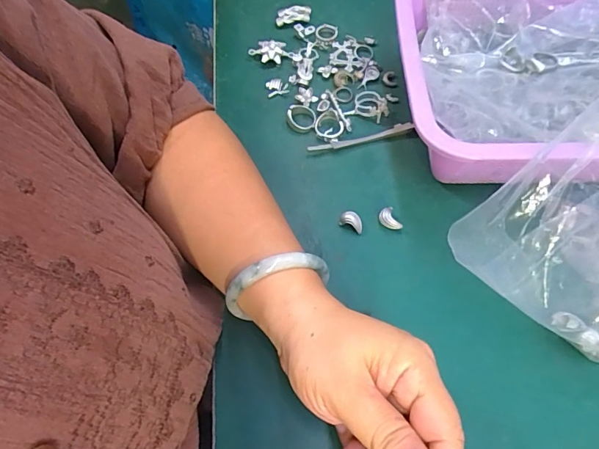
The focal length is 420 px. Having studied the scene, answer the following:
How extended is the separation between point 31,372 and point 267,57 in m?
0.346

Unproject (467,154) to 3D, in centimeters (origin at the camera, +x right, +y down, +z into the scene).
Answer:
(10.8, -4.5, 27.0)

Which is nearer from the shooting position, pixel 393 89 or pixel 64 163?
pixel 64 163

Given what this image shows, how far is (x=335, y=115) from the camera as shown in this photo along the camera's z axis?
0.385 m

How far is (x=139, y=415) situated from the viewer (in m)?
0.194

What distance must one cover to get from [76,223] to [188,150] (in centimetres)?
12.0

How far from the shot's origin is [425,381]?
0.200m

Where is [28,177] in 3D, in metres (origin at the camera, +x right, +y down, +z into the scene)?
(-0.113, -0.019, 0.174)

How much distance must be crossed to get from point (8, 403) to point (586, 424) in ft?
1.041

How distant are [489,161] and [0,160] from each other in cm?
26.5

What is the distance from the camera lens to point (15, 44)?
0.187 metres

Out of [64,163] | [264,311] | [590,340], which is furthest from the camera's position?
[590,340]

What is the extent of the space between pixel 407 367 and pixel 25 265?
0.567 ft

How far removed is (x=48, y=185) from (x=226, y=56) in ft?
0.961

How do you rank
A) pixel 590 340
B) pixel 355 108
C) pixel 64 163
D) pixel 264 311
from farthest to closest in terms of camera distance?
pixel 355 108 > pixel 590 340 > pixel 264 311 > pixel 64 163

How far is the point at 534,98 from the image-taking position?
0.337m

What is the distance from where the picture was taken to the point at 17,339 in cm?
16.0

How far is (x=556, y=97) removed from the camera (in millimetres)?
331

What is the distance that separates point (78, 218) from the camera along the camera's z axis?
0.190 metres

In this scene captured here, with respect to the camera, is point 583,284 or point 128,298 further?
point 583,284

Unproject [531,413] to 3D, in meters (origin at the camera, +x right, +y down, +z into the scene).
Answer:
(0.151, 0.123, 0.273)

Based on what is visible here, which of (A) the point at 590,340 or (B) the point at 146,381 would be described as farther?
(A) the point at 590,340

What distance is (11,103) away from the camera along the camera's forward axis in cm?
17.8
